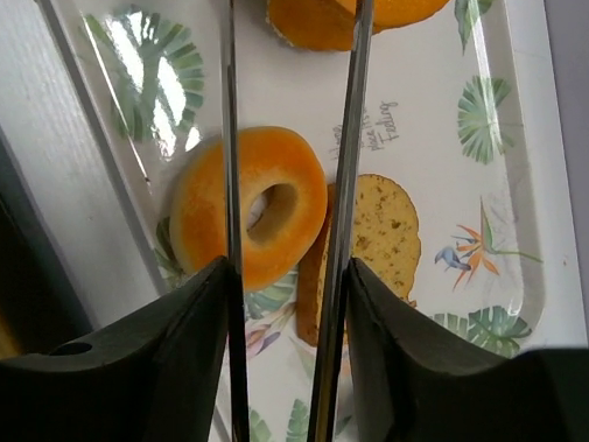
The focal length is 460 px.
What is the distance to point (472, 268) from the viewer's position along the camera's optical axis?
1.246 feet

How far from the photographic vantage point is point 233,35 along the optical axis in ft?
0.854

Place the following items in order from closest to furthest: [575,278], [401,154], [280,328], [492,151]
[280,328]
[401,154]
[492,151]
[575,278]

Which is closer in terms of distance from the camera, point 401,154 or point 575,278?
point 401,154

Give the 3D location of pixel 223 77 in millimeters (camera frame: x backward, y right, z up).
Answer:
(-259, -40, 81)

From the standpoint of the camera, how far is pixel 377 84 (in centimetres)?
31.0

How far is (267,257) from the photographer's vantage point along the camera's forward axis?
249 mm

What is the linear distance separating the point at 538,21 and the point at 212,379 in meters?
0.419

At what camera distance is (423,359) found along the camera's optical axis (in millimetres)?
67

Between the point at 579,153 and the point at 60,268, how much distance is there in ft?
1.441

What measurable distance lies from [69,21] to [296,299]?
0.666 feet

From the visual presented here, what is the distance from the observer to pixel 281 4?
239 mm

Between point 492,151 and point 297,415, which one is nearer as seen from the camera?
point 297,415

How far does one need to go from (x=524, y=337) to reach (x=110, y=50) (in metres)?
0.400

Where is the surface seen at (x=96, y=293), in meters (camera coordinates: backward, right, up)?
(-0.249, -0.107, -0.039)

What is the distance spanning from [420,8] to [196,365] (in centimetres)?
20.0

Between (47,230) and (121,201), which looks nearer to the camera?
(47,230)

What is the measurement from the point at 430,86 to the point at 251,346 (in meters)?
0.224

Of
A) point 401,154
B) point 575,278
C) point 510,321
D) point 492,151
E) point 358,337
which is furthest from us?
point 575,278

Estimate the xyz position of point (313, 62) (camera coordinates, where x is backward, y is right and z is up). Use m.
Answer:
(-0.286, 0.012, 0.100)

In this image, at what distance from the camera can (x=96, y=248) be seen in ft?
0.812

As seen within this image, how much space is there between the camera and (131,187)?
0.810ft

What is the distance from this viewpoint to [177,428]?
85 mm
